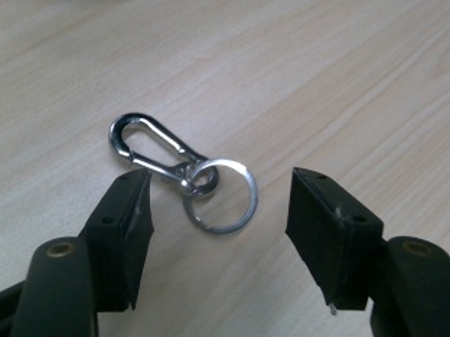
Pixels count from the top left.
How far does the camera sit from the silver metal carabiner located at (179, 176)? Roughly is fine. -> approximately 13 cm
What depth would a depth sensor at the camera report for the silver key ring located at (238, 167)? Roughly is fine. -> approximately 14 cm
